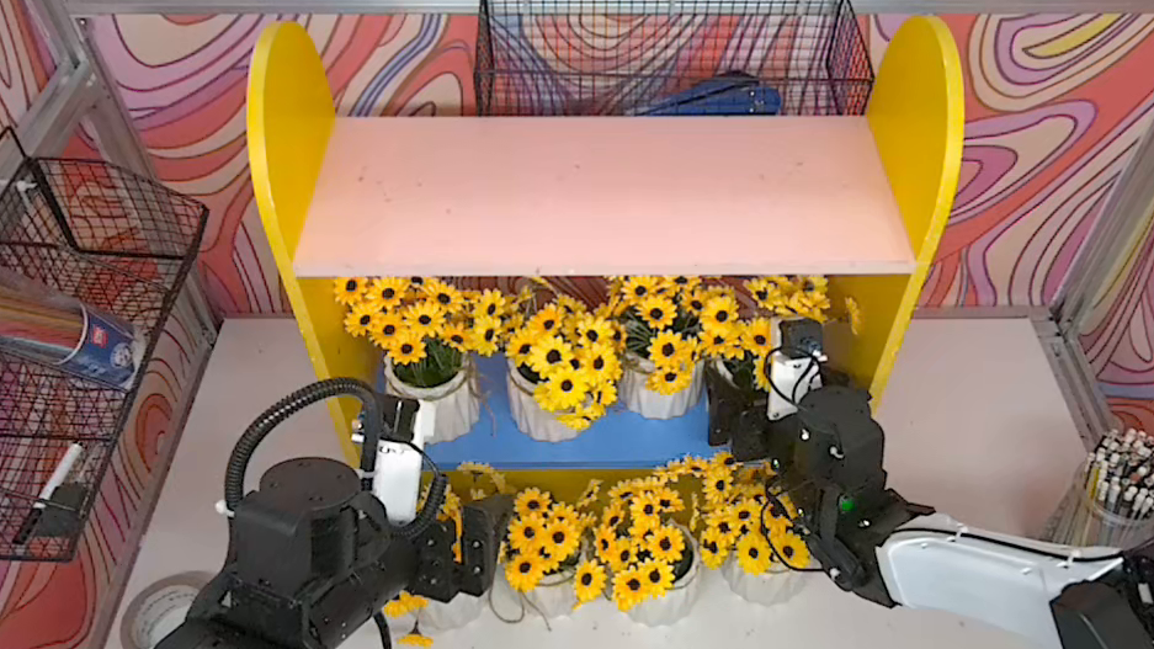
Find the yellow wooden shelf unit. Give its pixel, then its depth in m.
(509, 293), 0.904 m
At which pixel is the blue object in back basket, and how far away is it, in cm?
(734, 95), 90.3 cm
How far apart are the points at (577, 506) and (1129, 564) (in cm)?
48.0
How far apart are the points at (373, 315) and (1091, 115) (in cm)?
84.6
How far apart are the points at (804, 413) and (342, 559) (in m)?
0.373
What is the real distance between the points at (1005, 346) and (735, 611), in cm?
57.1
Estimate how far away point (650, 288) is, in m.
0.847
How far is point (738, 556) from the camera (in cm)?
87.9
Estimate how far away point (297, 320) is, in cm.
74.2
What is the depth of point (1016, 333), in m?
1.234
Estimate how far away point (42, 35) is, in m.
0.910
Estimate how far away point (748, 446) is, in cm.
83.6
